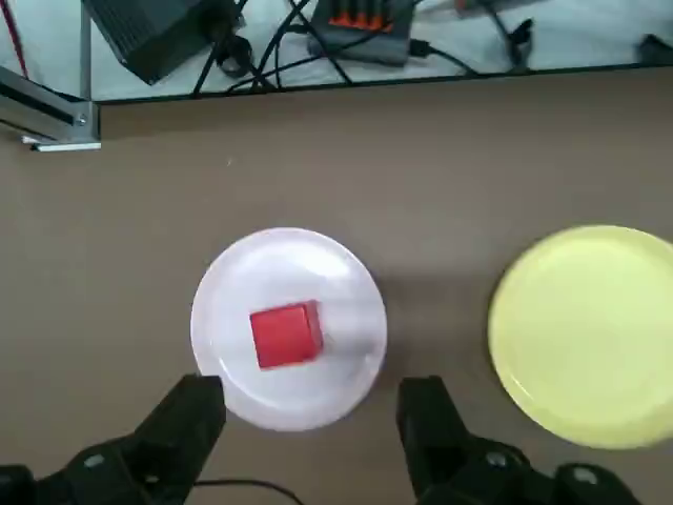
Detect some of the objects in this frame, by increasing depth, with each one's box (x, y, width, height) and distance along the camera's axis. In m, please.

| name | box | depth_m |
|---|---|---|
| red cube | [250, 301, 73, 68] | 0.336 |
| black power adapter | [82, 0, 157, 84] | 0.354 |
| yellow plate | [489, 226, 184, 222] | 0.354 |
| metal bracket | [0, 9, 101, 143] | 0.373 |
| black power adapter | [308, 0, 107, 66] | 0.374 |
| white plate | [191, 228, 196, 202] | 0.388 |

